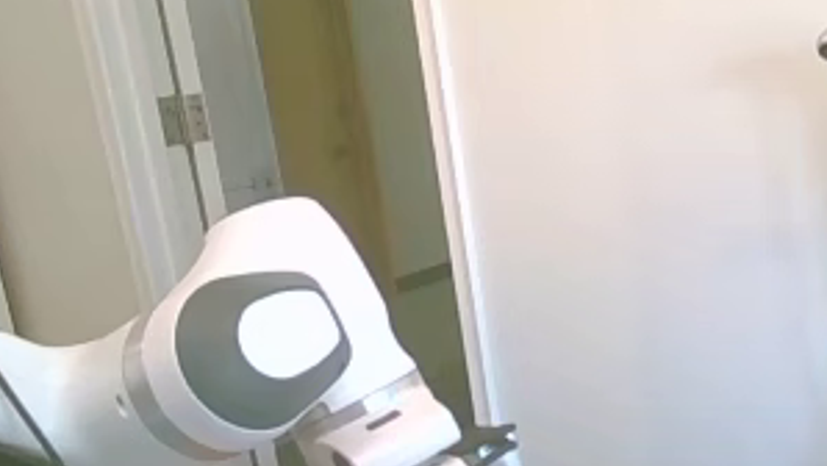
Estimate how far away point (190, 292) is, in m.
0.574
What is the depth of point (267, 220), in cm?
63.4
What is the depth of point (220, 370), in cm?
55.2
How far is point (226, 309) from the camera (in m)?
0.562
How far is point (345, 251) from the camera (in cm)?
66.0
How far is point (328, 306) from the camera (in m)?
0.613
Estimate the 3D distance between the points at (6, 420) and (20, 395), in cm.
1.6
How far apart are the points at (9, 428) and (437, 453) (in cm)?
22.9
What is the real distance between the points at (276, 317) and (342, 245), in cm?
9.6
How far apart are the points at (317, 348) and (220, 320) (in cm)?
5.7
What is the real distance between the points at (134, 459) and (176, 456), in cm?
2.7
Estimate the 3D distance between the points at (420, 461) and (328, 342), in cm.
8.3
